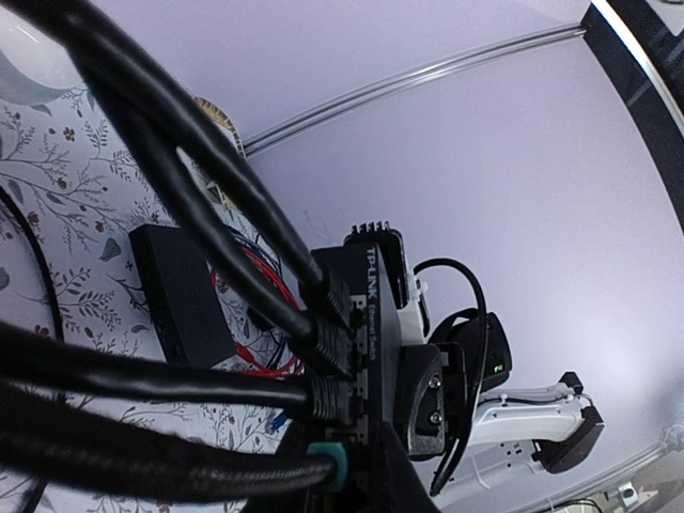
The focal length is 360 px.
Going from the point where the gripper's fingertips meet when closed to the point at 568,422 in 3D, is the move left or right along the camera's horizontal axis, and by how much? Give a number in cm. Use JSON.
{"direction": "right", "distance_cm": 26.6}

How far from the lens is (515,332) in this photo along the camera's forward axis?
2.247 ft

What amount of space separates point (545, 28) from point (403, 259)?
0.884m

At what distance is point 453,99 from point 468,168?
175 mm

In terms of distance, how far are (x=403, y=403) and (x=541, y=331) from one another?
0.665 m

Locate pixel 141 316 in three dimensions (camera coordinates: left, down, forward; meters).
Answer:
(0.190, 0.063, 0.313)

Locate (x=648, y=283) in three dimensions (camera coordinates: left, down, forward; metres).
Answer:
(-0.705, 0.074, 0.621)

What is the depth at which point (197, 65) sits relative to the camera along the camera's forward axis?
0.549 metres

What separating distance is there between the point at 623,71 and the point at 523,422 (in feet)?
8.147

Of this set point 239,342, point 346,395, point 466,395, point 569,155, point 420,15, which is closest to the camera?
point 346,395

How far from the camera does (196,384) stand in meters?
0.052

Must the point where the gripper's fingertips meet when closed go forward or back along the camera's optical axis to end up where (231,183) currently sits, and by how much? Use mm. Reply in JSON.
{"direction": "back", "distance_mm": 38}

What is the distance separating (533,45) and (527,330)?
69.5cm

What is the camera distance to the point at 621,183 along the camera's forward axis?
26.11 inches

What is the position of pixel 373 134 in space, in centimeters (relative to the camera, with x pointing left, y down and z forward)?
(-8.0, -26.9, 80.5)

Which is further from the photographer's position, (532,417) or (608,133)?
(608,133)

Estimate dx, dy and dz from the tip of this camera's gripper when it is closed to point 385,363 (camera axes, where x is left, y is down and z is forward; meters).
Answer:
(-0.015, -0.014, 0.024)

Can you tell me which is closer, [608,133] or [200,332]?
[200,332]

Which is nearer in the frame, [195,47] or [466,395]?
[466,395]

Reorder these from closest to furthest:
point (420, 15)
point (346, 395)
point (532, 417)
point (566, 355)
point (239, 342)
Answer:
point (346, 395)
point (532, 417)
point (239, 342)
point (420, 15)
point (566, 355)

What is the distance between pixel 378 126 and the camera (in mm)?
805

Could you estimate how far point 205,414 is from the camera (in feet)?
1.127

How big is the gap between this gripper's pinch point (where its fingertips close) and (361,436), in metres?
0.008

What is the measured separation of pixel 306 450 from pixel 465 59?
0.903m

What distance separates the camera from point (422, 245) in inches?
29.56

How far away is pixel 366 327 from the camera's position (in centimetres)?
11.4

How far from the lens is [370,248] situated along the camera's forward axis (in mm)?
130
